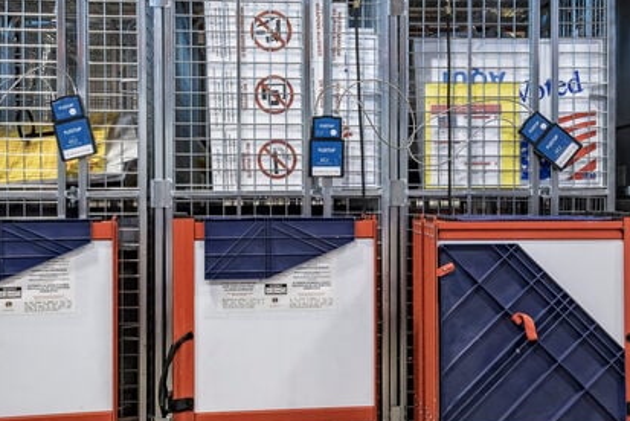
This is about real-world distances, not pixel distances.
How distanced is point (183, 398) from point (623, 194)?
243 cm

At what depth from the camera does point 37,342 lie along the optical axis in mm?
2635

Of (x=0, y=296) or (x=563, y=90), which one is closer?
(x=0, y=296)

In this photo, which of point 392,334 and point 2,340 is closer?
point 2,340

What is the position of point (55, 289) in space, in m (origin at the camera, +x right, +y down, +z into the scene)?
(-0.97, 0.29, 2.65)

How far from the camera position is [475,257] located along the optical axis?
262 cm

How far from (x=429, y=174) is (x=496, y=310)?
78 cm

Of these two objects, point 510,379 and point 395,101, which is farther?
point 395,101

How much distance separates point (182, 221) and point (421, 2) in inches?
60.9

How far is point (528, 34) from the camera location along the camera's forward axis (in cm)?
308

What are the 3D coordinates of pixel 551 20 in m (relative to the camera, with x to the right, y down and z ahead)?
(1.03, -0.82, 3.06)

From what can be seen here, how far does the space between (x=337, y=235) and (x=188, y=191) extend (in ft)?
2.27

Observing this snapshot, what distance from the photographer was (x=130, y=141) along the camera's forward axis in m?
3.05

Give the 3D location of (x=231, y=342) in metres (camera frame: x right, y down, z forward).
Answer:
(-0.31, 0.50, 2.67)

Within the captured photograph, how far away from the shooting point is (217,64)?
9.85 ft

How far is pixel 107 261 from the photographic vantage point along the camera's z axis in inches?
106

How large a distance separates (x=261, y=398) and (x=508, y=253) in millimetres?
1069

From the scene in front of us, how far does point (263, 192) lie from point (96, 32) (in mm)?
987

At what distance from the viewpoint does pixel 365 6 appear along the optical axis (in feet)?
10.8

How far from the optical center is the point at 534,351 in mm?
2594

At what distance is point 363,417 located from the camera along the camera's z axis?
272 cm
